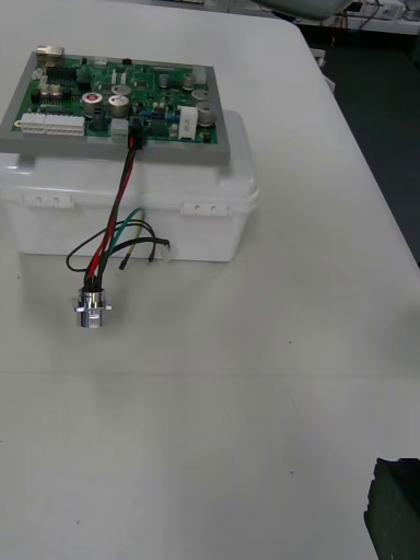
> quick check: pixel (378,381) or the black plug at (131,136) closer to cam?
black plug at (131,136)
> quick check: pixel (312,45) or pixel (233,360) closer to cam?
pixel (233,360)
> quick check: pixel (201,491) or pixel (146,380) closer to cam?
pixel (201,491)
> Find the distance between pixel (35,483) and the camera. (Unit: centimeters) Round it. Digits only.
31
